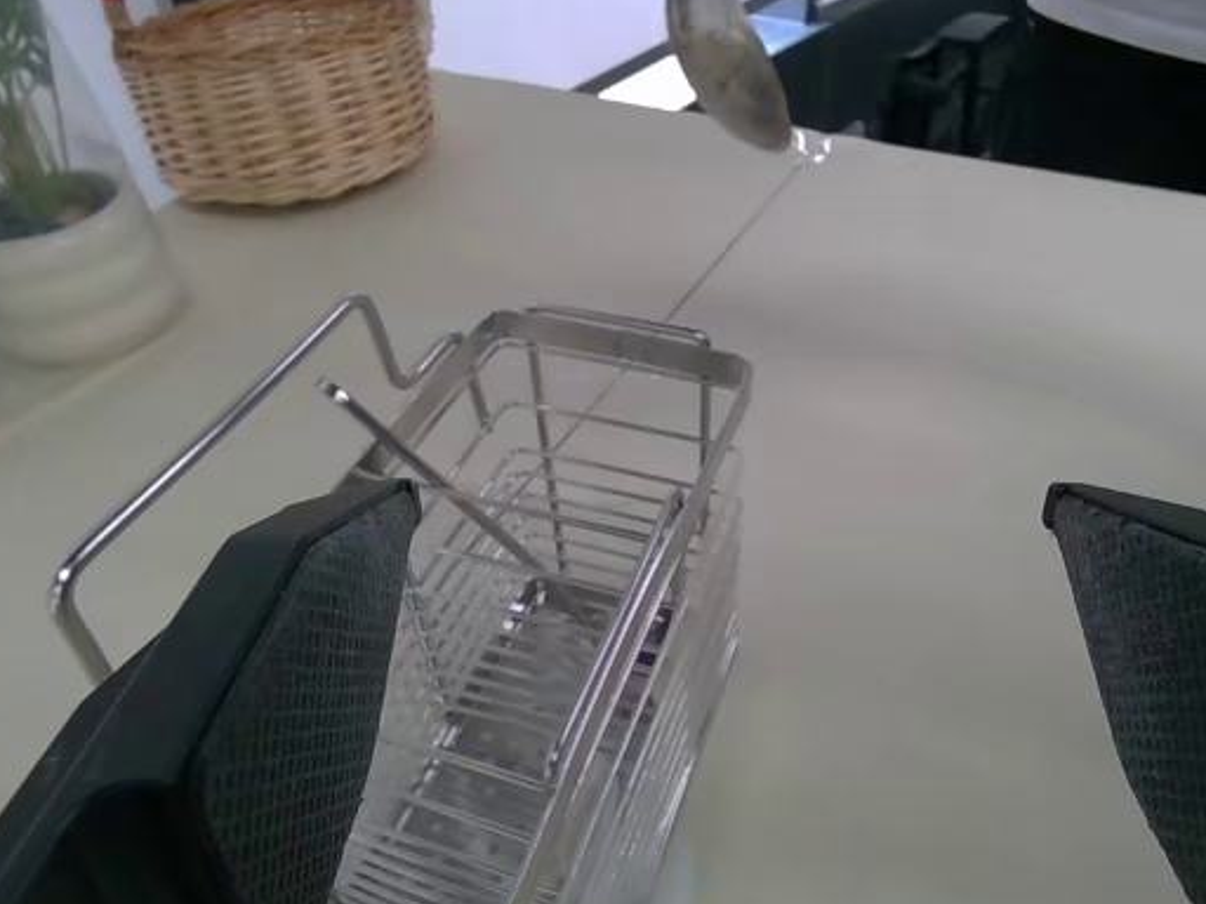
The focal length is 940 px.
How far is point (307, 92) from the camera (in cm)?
57.7
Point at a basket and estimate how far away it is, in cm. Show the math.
Position in the image: (286, 92)
Edges: (114, 40), (427, 40)
Apparent size = 427 - 114 = 313 px
Real size ≈ 19.7 cm
Distance from the camera = focal length × real size / apparent size = 940 × 19.7 / 313 = 59.2 cm
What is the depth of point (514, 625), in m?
0.332
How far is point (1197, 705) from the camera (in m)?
0.075
